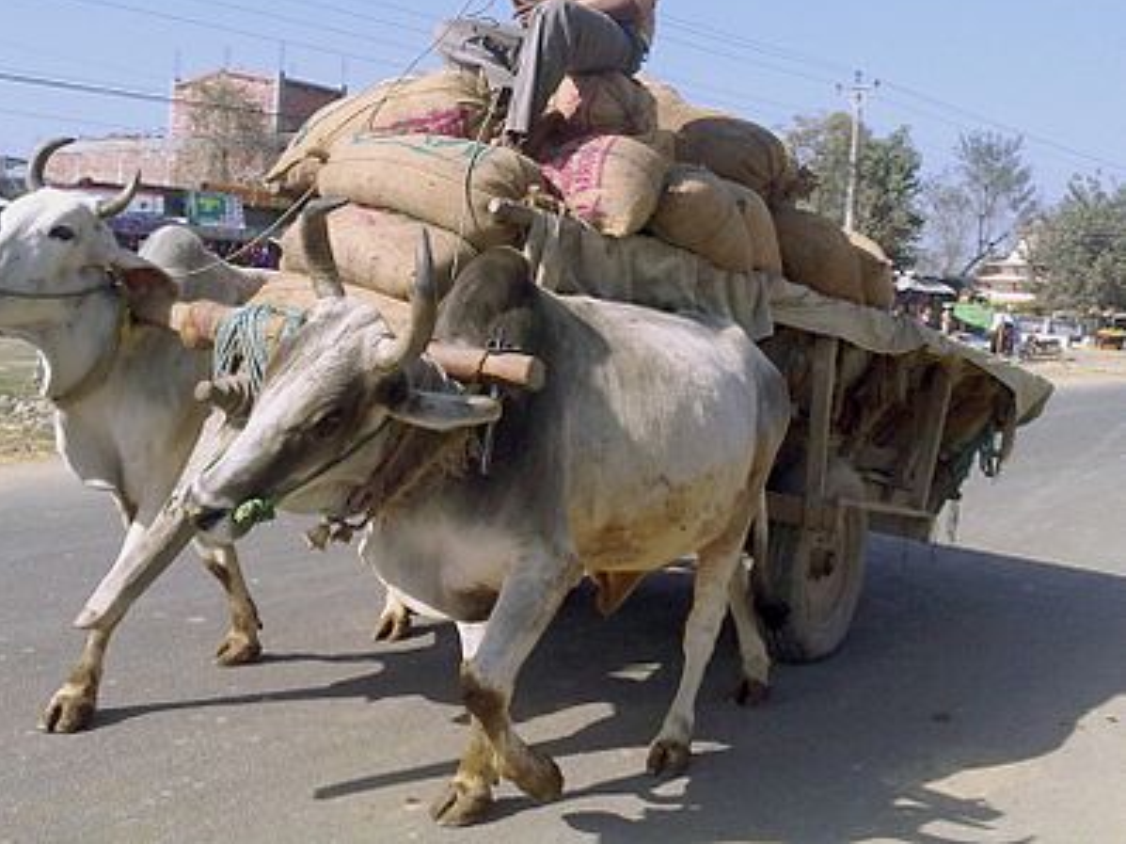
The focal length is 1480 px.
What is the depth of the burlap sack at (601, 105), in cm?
533.6
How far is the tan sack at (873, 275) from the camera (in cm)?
654.9
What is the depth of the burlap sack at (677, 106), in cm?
624.6
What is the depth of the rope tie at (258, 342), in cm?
403.5
